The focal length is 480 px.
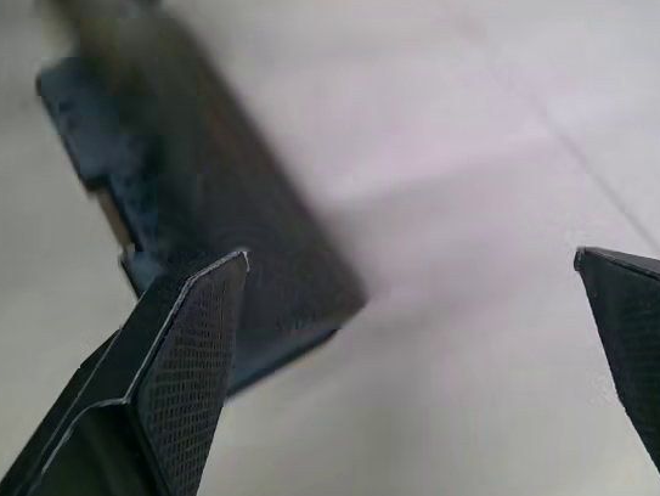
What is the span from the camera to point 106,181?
0.25 metres

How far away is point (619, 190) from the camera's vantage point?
319 mm

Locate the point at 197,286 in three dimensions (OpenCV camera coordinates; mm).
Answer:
(-21, 6, 77)

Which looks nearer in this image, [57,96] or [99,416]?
[99,416]

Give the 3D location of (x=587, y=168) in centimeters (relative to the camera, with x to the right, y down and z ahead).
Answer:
(17.9, -5.5, 32.4)

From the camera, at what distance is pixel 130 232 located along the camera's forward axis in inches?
9.26

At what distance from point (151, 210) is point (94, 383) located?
0.19 metres

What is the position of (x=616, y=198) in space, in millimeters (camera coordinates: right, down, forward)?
(194, -33, 314)

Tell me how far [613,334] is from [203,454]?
76 millimetres

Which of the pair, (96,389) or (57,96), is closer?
(96,389)

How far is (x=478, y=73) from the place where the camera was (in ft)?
1.15

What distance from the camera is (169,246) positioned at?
9.13 inches

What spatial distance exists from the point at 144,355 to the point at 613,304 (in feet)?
0.27

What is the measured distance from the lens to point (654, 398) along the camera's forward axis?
75 millimetres

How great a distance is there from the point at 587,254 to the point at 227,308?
0.244ft

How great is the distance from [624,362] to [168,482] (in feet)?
0.25

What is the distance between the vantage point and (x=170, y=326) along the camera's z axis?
0.07m

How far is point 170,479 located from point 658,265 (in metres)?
0.08

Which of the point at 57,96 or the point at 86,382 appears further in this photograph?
the point at 57,96

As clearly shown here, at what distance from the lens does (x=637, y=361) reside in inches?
3.12

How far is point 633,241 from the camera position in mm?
294
